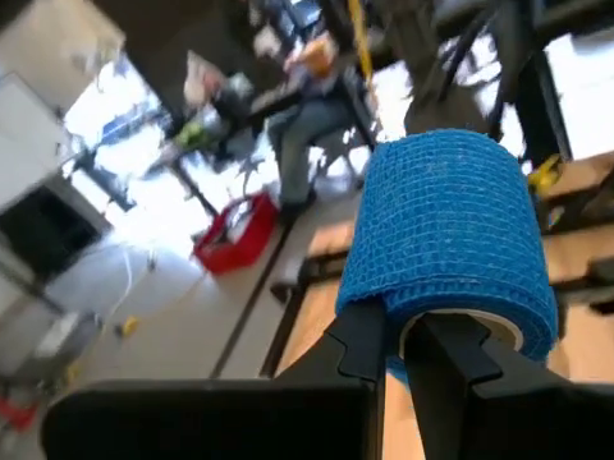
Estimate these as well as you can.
Between point column 106, row 314 and point column 146, row 142, how much farther out is the latter?
[A] 0.9ft [B] 1.8ft
-> B
For this image, is point column 320, row 111 less than 4ft away from the camera?
[A] No [B] Yes
-> A
Please determine whether point column 174, row 350 is closer to the camera than point column 32, row 326.
[A] No [B] Yes
-> B
So how far away from us is point column 233, row 159 in this picture?
[A] 11.5ft [B] 5.5ft [C] 16.7ft [D] 7.9ft
-> A
I want to know how far point column 398, row 341 is from the camera.
[A] 0.1ft [B] 0.2ft [C] 0.3ft
-> C
how far apart point column 233, row 159 and point column 146, row 142
[A] 1.9ft [B] 1.3ft [C] 0.9ft [D] 2.9ft
-> D
